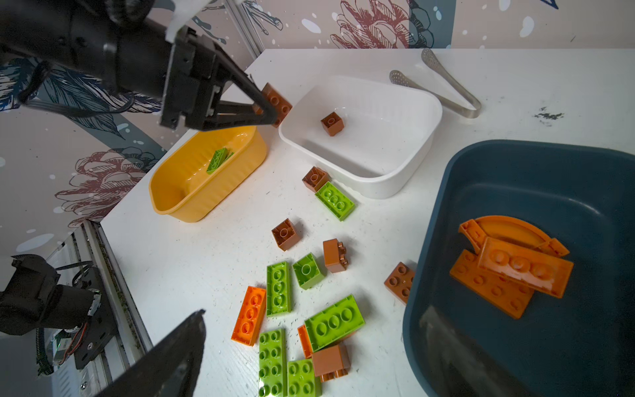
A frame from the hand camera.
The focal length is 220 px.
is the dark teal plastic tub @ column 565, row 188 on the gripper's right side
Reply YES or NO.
YES
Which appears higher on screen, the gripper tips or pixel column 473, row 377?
the gripper tips
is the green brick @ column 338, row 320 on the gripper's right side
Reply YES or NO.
YES
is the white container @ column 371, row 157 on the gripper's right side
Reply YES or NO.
YES
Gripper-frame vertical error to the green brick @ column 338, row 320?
0.140 metres down
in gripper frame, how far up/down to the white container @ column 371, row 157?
0.029 metres down
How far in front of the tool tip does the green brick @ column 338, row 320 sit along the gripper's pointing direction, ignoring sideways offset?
about 0.100 metres
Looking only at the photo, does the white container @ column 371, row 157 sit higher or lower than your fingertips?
higher
